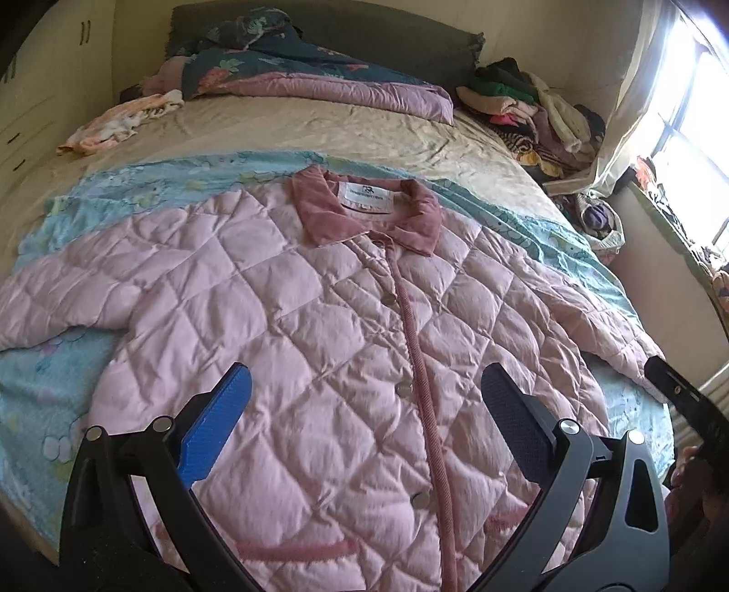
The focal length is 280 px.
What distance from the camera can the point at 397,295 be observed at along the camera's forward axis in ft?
0.992

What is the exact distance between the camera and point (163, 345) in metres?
0.193

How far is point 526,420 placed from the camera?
0.233 feet

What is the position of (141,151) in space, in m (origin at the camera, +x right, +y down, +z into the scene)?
(-0.564, -0.351, 0.475)

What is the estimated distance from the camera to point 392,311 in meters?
0.287

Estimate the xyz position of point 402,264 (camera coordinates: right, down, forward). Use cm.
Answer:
(4.7, -3.2, 34.0)

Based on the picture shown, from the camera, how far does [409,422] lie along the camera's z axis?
0.676 ft

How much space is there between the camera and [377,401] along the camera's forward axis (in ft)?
0.702

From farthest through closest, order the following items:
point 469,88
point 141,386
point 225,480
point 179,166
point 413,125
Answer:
point 469,88 > point 413,125 > point 179,166 > point 141,386 > point 225,480

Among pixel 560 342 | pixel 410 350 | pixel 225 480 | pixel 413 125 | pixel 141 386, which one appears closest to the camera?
pixel 225 480

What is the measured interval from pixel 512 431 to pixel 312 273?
0.252 metres

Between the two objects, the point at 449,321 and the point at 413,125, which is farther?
the point at 413,125

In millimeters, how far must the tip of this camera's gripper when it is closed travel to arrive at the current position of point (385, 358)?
119

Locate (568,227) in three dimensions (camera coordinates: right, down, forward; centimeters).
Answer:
(60.2, -18.3, 65.0)

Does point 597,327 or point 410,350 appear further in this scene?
point 597,327

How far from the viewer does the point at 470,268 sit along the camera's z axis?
1.184ft

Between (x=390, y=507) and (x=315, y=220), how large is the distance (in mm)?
318

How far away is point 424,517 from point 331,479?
0.077 meters

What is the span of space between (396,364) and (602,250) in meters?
1.535

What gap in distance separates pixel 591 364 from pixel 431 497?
1.060 feet

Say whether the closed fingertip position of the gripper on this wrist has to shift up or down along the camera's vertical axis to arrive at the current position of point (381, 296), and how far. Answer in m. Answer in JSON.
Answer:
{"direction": "up", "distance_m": 0.028}

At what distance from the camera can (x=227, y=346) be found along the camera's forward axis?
21.5 cm

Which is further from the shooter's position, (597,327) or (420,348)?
(597,327)

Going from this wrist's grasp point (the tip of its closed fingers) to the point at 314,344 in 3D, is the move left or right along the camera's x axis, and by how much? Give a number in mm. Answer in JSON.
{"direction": "left", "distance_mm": 43}

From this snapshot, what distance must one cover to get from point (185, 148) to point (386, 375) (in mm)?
642

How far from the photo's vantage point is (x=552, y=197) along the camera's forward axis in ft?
4.360

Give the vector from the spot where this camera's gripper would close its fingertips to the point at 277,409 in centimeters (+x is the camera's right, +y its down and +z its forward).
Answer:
(-6.4, 5.4, 5.9)
